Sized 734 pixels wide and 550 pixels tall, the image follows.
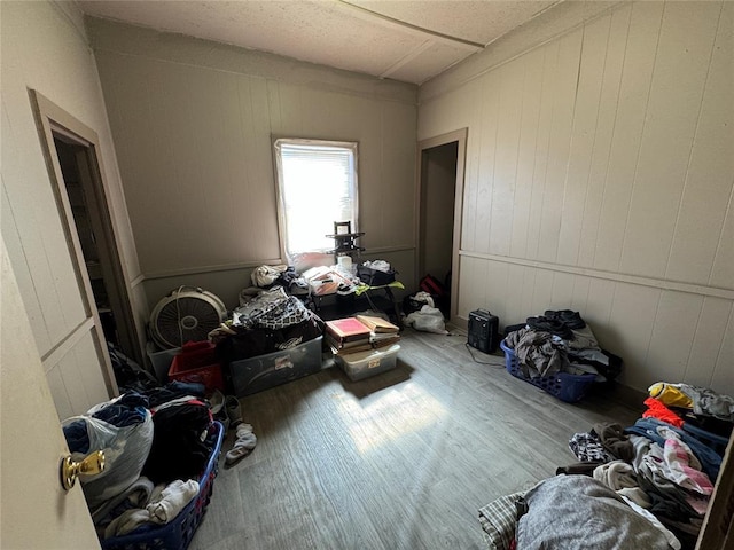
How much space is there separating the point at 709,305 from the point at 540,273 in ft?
3.15

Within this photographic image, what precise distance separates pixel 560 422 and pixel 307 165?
3.04 meters

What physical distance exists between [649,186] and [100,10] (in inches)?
151

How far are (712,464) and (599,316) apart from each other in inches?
41.4

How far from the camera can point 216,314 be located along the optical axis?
2428mm

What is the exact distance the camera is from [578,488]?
1.00 m

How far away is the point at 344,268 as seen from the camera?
10.5ft

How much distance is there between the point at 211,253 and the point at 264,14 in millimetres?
1936

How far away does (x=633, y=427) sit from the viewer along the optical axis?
1.55m

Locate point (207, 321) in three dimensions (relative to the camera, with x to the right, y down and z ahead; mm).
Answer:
(-1341, 389, 2428)

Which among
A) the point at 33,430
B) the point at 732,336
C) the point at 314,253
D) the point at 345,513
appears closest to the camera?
the point at 33,430

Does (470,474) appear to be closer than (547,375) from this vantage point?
Yes

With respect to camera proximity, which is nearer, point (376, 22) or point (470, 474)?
point (470, 474)

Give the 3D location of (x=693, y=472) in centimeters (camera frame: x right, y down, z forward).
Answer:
(133, 80, 118)

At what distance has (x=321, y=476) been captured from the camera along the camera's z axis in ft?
4.98

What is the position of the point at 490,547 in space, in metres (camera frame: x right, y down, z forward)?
(0.47, 1.03, 1.10)

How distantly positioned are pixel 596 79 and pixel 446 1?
1.15m

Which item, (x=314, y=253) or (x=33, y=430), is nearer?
(x=33, y=430)

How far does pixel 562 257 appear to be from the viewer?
2281mm

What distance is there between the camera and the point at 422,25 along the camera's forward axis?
2.27 m

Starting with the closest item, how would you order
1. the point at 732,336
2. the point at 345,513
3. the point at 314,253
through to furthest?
the point at 345,513 < the point at 732,336 < the point at 314,253

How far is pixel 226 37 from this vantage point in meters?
2.38

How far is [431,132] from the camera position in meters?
3.34
